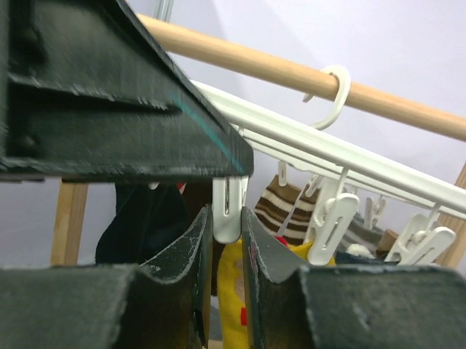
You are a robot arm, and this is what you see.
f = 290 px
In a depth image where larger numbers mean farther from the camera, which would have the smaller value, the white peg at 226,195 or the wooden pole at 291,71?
the white peg

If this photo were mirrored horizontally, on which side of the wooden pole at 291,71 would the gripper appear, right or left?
right

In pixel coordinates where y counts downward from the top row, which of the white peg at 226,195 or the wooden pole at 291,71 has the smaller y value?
the wooden pole

